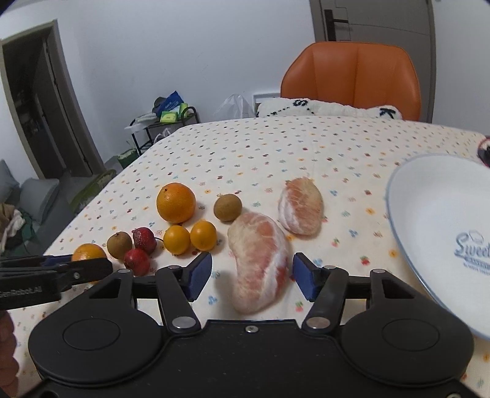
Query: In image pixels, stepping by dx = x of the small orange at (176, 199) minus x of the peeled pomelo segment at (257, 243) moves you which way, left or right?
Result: Left.
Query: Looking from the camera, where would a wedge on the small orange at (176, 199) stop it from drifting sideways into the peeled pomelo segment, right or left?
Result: Right.
